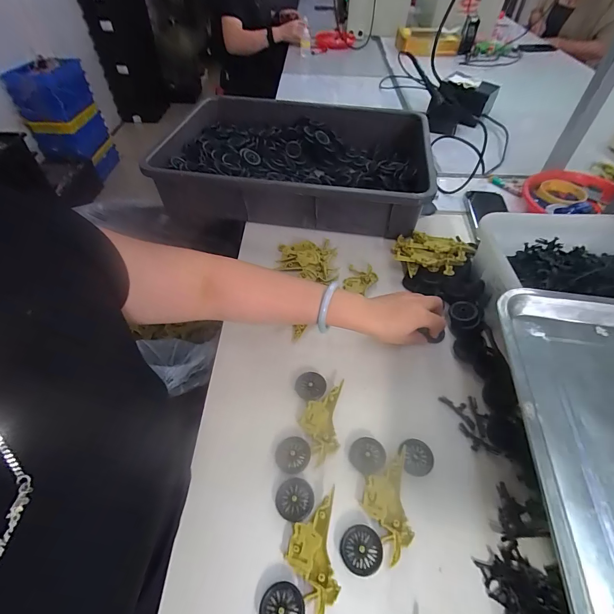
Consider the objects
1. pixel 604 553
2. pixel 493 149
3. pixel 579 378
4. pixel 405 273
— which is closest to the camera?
pixel 604 553

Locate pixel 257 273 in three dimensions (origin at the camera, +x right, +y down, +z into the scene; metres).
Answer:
(-0.060, -0.040, 0.403)

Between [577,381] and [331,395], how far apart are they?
248 mm

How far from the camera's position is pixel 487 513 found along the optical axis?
1.096 ft

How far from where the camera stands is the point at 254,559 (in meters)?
0.309

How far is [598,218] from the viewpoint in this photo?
48.7 centimetres

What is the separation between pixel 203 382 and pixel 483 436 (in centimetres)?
39.9

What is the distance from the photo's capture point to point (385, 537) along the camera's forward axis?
12.33 inches

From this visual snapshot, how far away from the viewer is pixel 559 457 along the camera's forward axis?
0.273 m

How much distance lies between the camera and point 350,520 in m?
0.324

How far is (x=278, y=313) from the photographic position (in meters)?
0.410

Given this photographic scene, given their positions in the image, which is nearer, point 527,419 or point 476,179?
point 527,419

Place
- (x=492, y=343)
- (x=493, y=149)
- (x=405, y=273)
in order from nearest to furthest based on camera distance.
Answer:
1. (x=492, y=343)
2. (x=405, y=273)
3. (x=493, y=149)

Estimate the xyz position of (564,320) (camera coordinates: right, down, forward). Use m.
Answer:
(0.285, 0.015, 0.367)

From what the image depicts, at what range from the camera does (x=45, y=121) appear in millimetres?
1661

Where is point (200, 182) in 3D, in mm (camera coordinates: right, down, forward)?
(-180, -210, 557)

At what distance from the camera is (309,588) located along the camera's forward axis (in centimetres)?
28.9

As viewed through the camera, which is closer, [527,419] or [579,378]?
[527,419]

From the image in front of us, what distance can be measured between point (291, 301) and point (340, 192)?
0.230 meters

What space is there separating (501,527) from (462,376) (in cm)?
16.5

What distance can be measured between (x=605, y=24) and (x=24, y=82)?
2.571 metres

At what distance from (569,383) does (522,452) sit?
0.100 metres

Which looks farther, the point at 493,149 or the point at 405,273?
the point at 493,149
